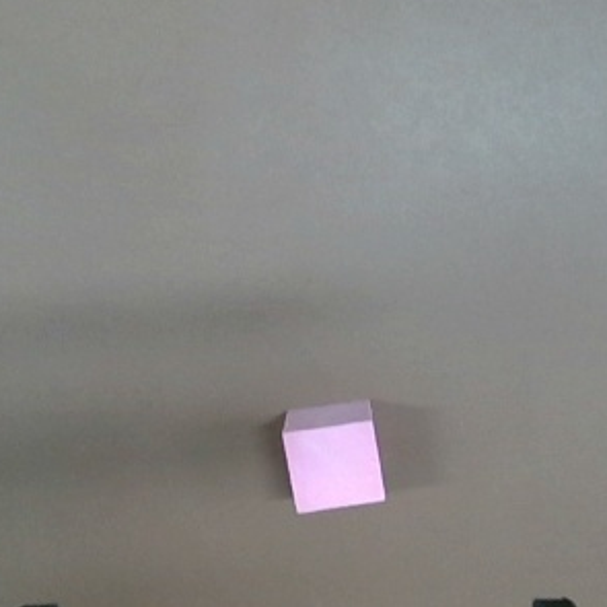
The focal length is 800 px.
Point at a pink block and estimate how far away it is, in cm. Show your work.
Location: (332, 447)
Endpoints: (325, 405), (340, 507)
Apparent size = sqrt((340 - 325)^2 + (507 - 405)^2) = 103 px
Physical size: about 7.5 cm
Depth = focal length * physical size / apparent size = 800 * 7.5 / 103 = 58.3 cm
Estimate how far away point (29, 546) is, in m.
0.62
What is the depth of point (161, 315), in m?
0.59
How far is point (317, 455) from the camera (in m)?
0.55
